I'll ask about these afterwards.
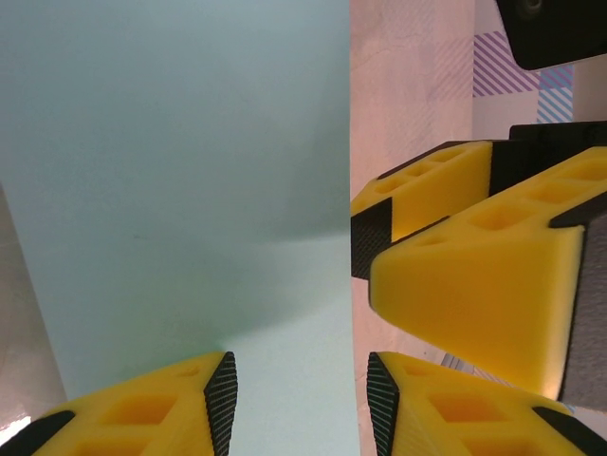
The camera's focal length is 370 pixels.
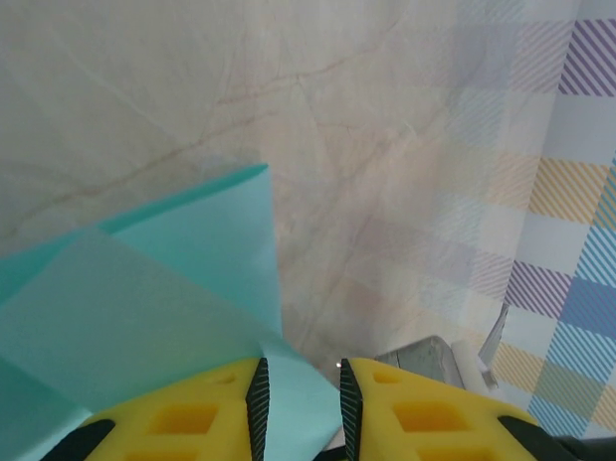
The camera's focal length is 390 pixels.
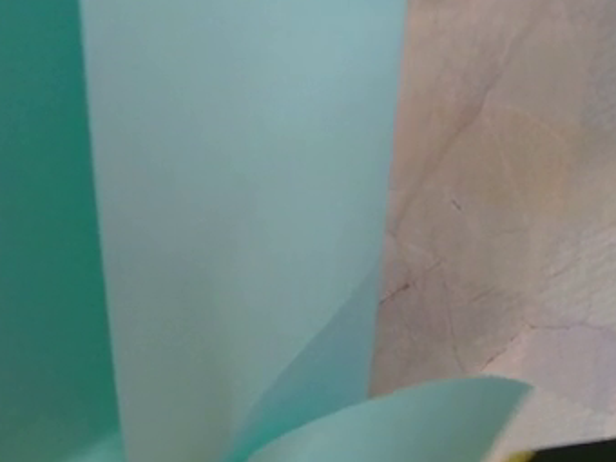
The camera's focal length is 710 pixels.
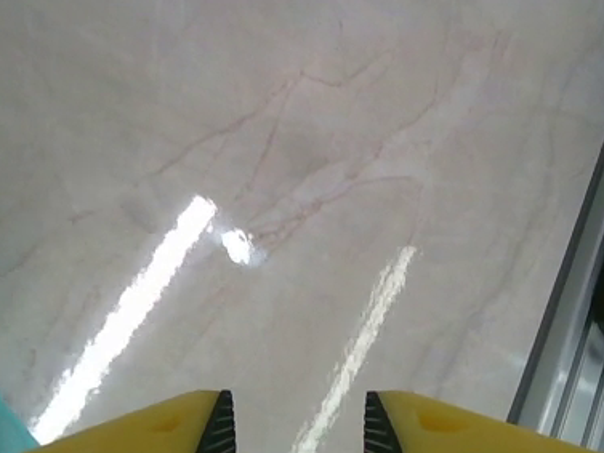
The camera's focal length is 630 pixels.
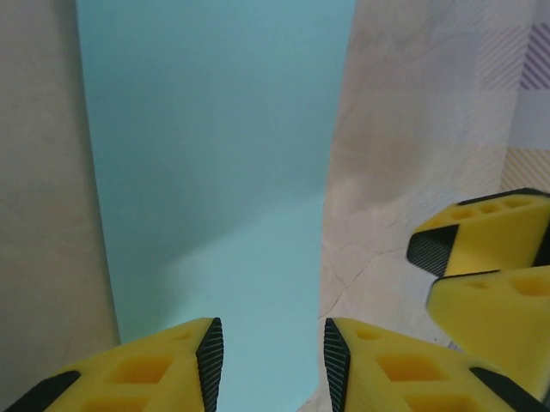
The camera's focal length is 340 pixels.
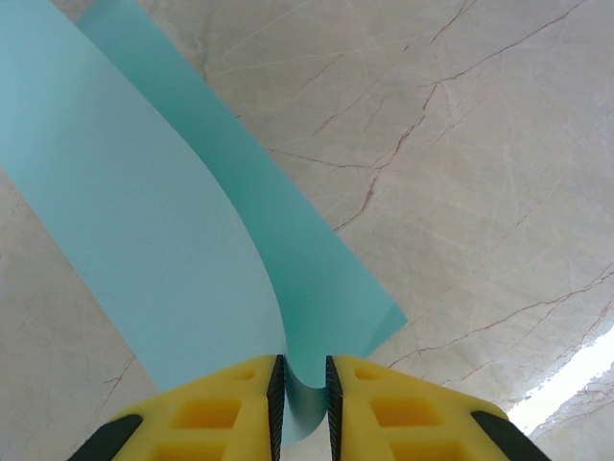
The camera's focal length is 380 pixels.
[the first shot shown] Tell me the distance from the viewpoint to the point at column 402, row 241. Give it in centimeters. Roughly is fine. About 9 centimeters.
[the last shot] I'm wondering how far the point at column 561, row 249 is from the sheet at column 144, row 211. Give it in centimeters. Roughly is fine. 15 centimeters
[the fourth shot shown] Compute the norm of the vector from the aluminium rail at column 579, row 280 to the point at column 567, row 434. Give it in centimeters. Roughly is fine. About 7 centimeters, straight-line.
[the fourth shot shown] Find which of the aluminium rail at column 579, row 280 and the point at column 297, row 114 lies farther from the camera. My answer is the aluminium rail at column 579, row 280.
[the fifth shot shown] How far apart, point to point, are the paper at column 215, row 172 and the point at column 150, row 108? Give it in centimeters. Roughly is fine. About 3 centimeters.
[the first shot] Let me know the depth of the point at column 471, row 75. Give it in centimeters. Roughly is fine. The depth is 50 centimeters.
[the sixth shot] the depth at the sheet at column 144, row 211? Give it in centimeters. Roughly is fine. I'd say 15 centimeters.
